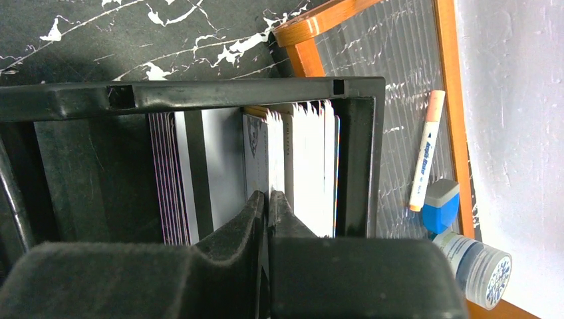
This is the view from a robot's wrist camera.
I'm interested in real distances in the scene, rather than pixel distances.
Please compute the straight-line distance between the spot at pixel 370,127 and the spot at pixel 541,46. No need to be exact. roughly 11 inches
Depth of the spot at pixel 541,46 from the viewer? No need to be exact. roughly 11 inches
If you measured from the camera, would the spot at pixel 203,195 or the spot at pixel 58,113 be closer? the spot at pixel 58,113
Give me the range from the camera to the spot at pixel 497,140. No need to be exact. roughly 15 inches
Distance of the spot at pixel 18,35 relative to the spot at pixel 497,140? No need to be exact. roughly 19 inches
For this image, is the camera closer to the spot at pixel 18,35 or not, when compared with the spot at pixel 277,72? yes
